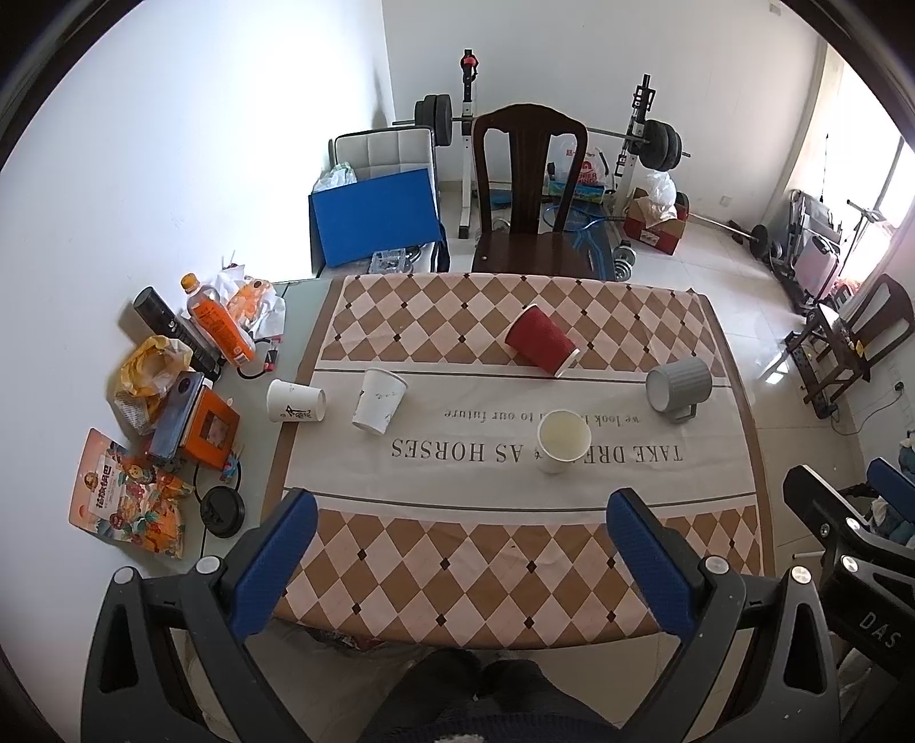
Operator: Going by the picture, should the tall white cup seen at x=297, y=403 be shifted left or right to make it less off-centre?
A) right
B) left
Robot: A) right
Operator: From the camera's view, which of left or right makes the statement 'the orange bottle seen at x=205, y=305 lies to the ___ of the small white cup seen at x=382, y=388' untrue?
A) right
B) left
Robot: A) right
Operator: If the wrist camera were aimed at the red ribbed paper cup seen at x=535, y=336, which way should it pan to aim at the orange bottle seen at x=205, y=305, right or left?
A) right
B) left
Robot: B) left
